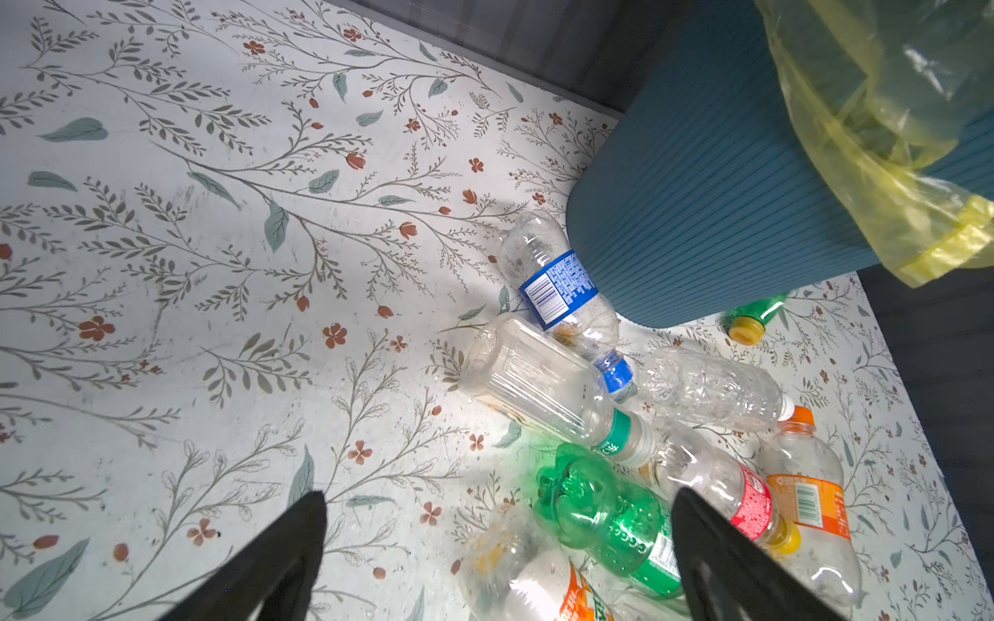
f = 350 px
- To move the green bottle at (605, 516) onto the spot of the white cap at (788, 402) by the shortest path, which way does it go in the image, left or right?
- Right
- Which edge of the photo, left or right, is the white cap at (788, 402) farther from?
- Left
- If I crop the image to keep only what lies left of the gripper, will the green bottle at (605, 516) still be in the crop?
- No
